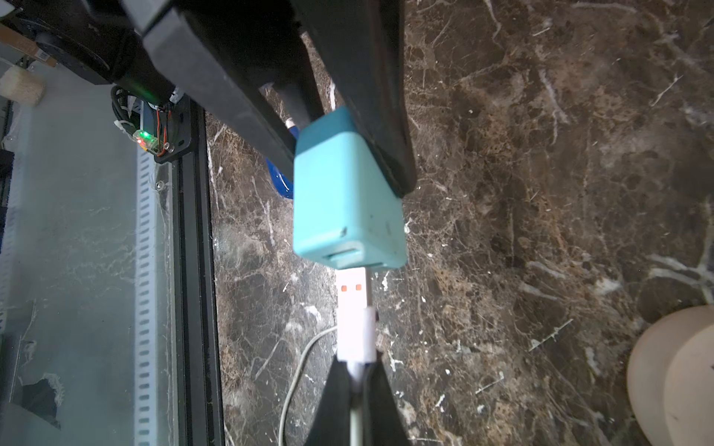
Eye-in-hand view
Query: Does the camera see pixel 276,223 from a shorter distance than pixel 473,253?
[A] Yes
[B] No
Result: B
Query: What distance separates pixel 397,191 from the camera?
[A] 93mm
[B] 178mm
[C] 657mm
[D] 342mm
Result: A
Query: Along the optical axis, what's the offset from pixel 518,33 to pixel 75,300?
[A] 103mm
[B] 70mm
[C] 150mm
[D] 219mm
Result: C
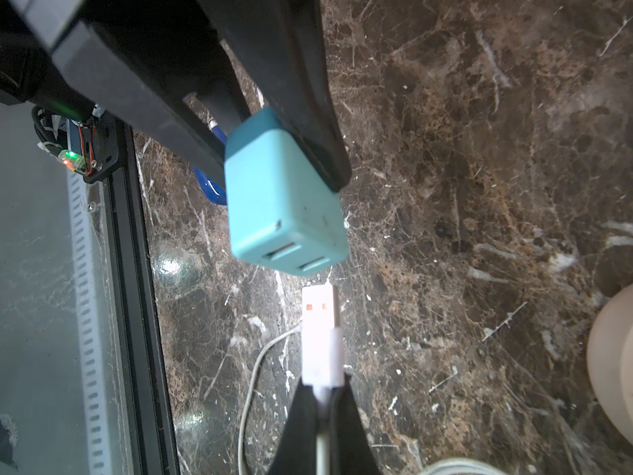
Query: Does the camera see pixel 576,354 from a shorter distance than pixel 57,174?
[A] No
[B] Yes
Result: B
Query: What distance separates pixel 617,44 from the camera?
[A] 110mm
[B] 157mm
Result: B
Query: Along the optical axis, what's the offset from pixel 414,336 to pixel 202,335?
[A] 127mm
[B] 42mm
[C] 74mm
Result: C
